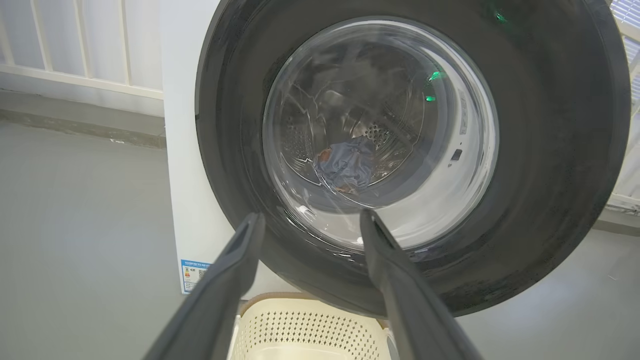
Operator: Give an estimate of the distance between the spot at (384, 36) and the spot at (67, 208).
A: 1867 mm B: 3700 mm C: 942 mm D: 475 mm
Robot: C
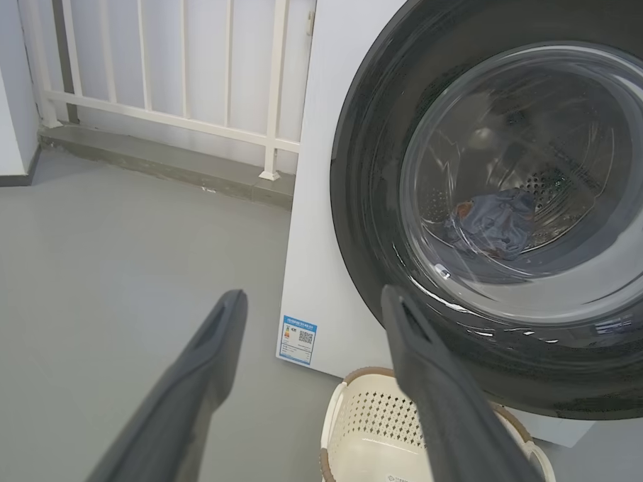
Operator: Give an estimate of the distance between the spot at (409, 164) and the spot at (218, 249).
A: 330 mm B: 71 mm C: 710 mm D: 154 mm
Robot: C
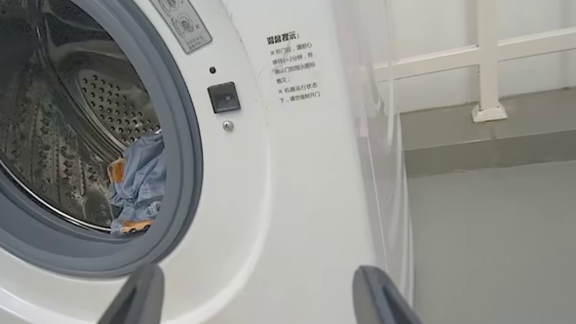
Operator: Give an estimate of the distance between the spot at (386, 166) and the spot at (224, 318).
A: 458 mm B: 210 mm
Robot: B
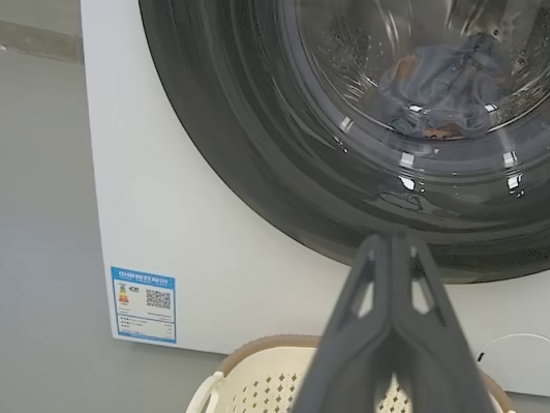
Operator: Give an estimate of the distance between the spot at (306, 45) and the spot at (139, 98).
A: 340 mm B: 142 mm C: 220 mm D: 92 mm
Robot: B
